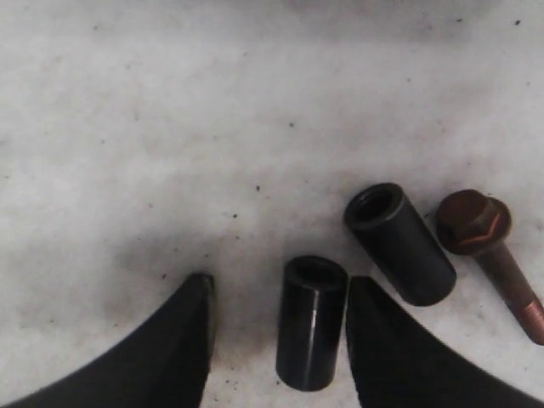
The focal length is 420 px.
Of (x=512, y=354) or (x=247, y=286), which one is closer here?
(x=247, y=286)

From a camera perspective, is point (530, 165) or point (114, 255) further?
point (530, 165)

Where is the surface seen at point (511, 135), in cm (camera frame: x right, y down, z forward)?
(7.0, -1.5, 12.4)

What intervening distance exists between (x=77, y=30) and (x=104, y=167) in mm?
31

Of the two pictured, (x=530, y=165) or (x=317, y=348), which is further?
(x=530, y=165)

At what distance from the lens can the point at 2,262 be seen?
0.103 m

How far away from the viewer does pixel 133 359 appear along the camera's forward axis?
0.243 ft

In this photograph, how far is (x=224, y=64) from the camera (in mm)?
100

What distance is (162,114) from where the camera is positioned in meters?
0.100

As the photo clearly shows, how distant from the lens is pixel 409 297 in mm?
120

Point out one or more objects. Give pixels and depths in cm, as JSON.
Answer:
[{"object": "copper bolt", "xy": [485, 243], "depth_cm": 11.4}, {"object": "black sleeve", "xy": [311, 323], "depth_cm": 10.5}]

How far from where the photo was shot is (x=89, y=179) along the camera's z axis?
101 mm

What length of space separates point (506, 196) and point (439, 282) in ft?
0.127

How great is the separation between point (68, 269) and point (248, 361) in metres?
0.060

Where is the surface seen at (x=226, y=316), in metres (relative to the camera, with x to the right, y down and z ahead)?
(-0.013, 0.038, 0.123)

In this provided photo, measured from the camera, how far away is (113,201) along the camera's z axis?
0.343 feet

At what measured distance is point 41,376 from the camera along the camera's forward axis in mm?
116

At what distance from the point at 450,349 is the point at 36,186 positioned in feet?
0.314
